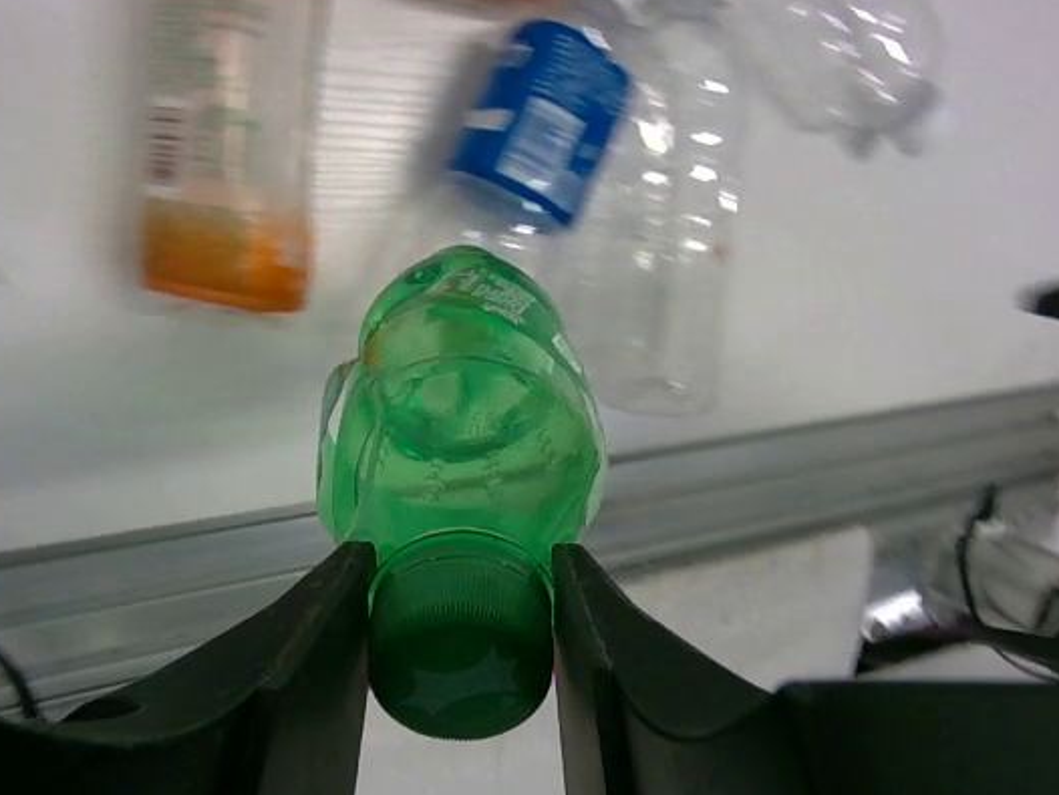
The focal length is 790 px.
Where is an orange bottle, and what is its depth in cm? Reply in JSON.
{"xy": [226, 204], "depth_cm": 27.4}
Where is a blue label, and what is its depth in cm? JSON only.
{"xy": [542, 119], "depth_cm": 31.2}
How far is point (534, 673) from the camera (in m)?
0.122
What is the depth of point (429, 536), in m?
0.131
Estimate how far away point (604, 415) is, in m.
0.436
